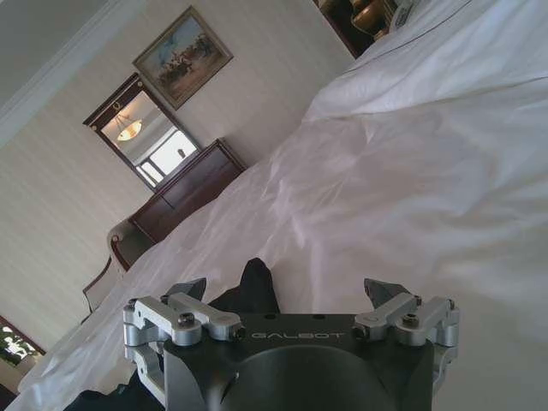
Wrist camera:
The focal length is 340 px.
From where this photo was taken, how far away is point (331, 24)? -> about 315 cm
Point (244, 114): more than 150 cm from the lens or not? -> yep
Give me the depth of point (330, 308). -> about 28 cm
